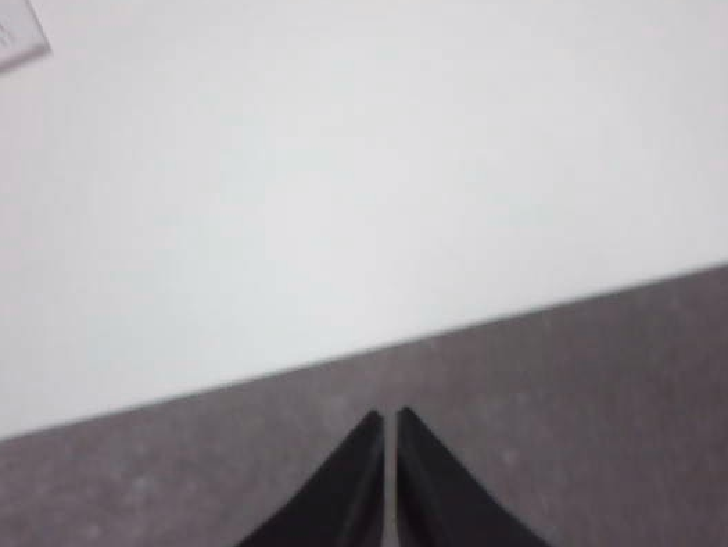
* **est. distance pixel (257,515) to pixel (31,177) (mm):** 519
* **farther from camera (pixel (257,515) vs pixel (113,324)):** pixel (113,324)
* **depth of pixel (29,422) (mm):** 928
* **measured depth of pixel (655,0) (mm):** 627
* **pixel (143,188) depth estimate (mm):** 780
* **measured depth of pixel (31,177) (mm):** 796
